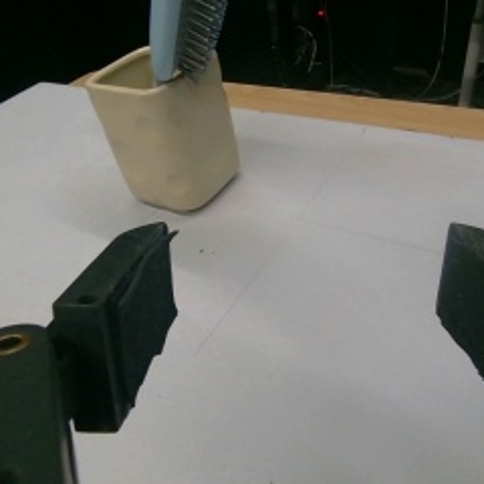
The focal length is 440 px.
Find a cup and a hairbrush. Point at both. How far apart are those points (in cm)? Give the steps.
Cup: at (168, 138), depth ≈ 30.8 cm
Hairbrush: at (184, 31), depth ≈ 26.4 cm
Gap across the image ≈ 5.8 cm
Depth gap = 30.8 - 26.4 = 4.4 cm
Straight-line distance = √(gap across the image² + depth gap²) = √(5.8² + 4.4²) = 7.3 cm
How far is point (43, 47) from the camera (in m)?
1.341
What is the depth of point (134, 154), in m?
0.330
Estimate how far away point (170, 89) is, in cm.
29.1
